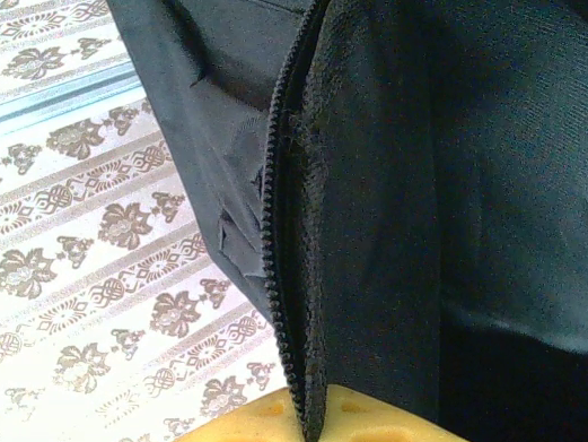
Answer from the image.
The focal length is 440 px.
Q: Is point (x=186, y=396) nearer to the point the photo was taken from than point (x=96, y=24)? Reply YES or NO.
A: NO
Q: point (x=40, y=388) further from lens than point (x=132, y=138)
Reply YES or NO.
A: NO
Q: How far away from the viewer does point (x=73, y=297) sit (cm)? Tell me briefly.
A: About 58.0 cm from the camera.
